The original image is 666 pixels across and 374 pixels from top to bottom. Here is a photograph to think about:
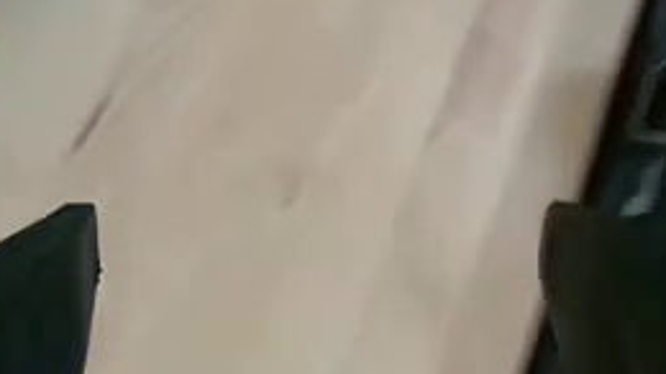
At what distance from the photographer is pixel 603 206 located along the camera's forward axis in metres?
0.446

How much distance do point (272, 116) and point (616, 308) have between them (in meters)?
0.256

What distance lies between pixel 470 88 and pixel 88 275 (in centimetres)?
31.4

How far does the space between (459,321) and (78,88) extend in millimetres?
202

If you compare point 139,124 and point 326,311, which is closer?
point 139,124

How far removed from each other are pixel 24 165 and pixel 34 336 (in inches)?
8.44

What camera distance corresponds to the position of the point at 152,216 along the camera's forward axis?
0.307 m

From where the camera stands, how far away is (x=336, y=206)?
35.3 cm

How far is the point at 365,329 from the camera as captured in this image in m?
0.361

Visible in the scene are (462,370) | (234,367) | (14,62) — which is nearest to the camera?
(14,62)

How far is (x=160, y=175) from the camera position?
0.308m

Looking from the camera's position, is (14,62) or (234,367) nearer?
(14,62)

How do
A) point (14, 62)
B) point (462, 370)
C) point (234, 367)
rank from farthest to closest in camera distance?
point (462, 370)
point (234, 367)
point (14, 62)

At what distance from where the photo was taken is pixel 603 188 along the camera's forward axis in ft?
1.469

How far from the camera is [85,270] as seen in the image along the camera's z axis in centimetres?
9.8

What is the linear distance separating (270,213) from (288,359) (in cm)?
5.8

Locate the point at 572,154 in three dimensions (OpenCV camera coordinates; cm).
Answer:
(11.7, -1.7, 43.4)

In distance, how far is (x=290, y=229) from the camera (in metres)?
0.340

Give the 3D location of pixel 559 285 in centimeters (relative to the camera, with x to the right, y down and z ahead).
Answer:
(2.5, 1.1, 10.1)

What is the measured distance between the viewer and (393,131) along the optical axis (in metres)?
0.370

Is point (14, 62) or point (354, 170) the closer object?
point (14, 62)

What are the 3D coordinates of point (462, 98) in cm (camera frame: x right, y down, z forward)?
(5.8, -4.2, 39.3)

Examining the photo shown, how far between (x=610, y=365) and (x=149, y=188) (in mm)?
237
